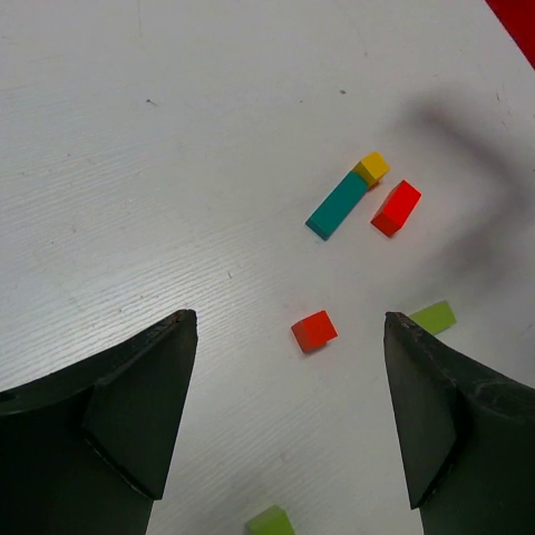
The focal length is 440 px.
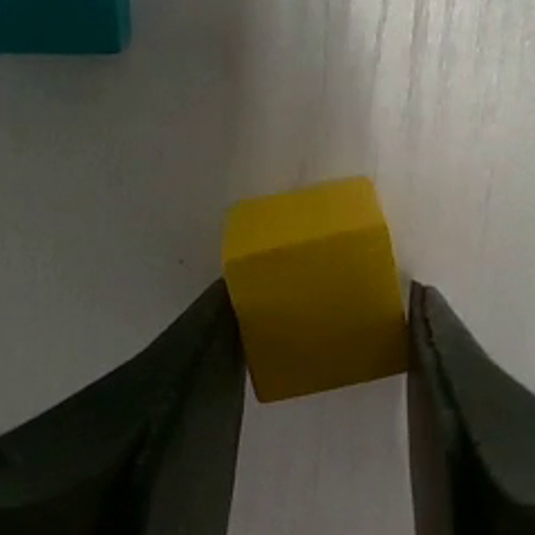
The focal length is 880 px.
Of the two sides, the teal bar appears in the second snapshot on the left.
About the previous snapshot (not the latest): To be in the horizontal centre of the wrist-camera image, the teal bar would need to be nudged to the left.
